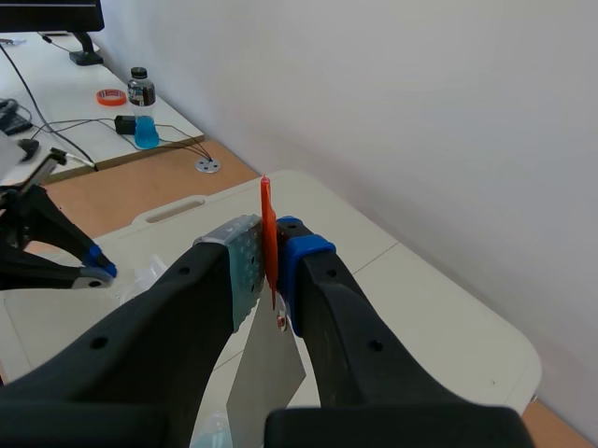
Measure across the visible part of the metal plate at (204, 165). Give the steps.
Physical span ≈ 7.1 cm
Edges: (195, 163), (219, 167)
Span in the image = √((219 - 195)² + (167 - 163)²) = 24 px
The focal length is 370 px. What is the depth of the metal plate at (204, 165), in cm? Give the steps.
Depth = focal length · physical span / span in the image = 370 · 7.1 / 24 = 109.5 cm
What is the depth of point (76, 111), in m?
1.16
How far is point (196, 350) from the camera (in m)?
0.09
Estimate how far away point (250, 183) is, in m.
0.69
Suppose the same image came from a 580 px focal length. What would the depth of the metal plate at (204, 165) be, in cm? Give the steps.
Depth = focal length · physical span / span in the image = 580 · 7.1 / 24 = 171.6 cm
